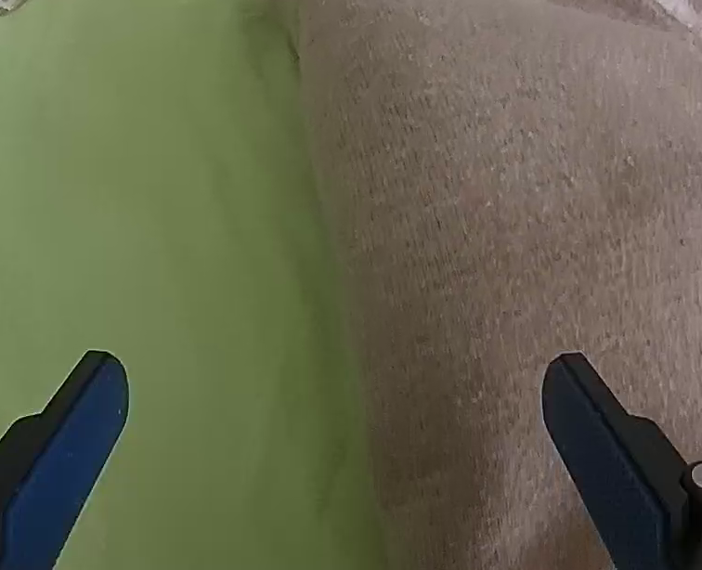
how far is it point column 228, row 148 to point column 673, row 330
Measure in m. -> 0.191 m
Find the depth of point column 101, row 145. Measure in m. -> 0.249 m
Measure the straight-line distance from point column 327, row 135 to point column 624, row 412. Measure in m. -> 0.123 m
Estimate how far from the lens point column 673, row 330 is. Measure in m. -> 0.148 m
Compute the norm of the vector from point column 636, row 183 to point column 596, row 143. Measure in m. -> 0.018 m
